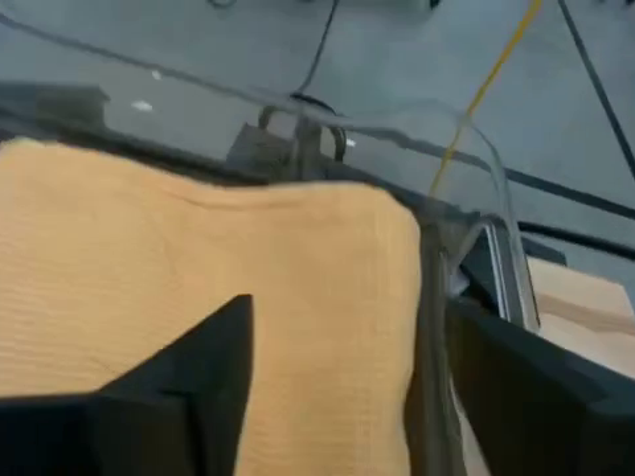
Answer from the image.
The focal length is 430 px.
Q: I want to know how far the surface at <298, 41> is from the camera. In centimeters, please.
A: 184.0 cm.
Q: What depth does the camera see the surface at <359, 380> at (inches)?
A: 6.5 in.
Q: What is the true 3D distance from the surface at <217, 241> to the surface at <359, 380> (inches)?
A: 3.3 in.
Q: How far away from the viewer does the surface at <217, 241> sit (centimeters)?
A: 18.9 cm.
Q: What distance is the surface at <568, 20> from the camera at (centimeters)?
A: 290.3 cm.
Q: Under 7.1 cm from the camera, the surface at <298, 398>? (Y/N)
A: N.
